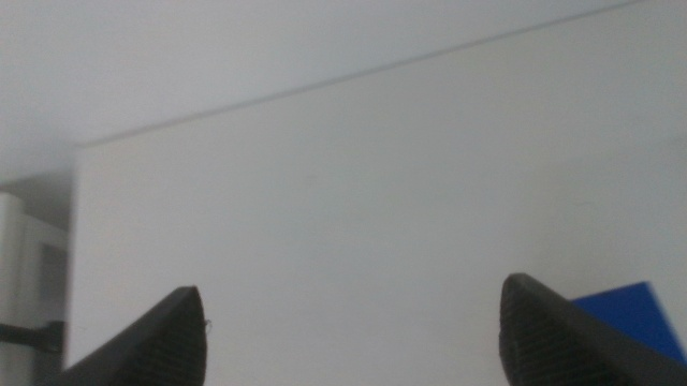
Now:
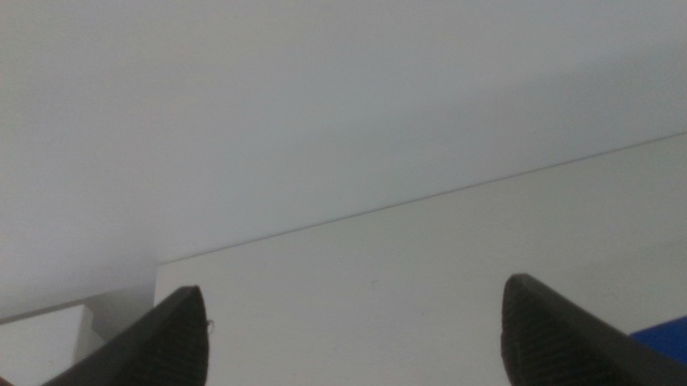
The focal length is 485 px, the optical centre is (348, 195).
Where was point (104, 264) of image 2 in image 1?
[17, 151]
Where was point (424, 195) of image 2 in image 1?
[378, 64]
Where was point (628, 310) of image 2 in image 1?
[599, 222]
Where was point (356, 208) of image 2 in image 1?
[294, 82]
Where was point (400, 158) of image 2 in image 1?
[338, 19]
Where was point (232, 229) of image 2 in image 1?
[148, 111]
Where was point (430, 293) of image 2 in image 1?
[370, 192]
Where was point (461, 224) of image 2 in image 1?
[418, 103]
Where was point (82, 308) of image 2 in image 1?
[5, 198]
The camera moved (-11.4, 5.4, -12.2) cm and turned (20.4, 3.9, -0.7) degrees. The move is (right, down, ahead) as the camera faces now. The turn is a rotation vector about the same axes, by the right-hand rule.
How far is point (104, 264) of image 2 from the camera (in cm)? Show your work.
Same point in image 1: (17, 151)
Lens distortion: small
Without the rotation = (17, 151) rotated by (-20.4, -3.9, 0.7) degrees = (-46, 325)
Parallax in x = -46 - 104 = -150 px
Pixels from centre = -46 - 348 = -394 px
Depth = (focal length * move right - pixels from centre * move ahead) / parallax = (485 * (-11.4) - (-394) * (-12.2)) / (-150) = (-5529 - 4806.8) / (-150) = -10335.8 / (-150) = 68.9 cm
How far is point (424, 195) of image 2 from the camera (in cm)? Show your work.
Same point in image 1: (378, 64)
Lens distortion: small
Without the rotation = (378, 64) rotated by (-20.4, -3.9, 0.7) degrees = (345, 240)
Parallax in x = 345 - 424 = -79 px
Pixels from centre = 345 - 348 = -3 px
Depth = (focal length * move right - pixels from centre * move ahead) / parallax = (485 * (-11.4) - (-3) * (-12.2)) / (-79) = (-5529 - 36.6) / (-79) = -5565.6 / (-79) = 70.5 cm
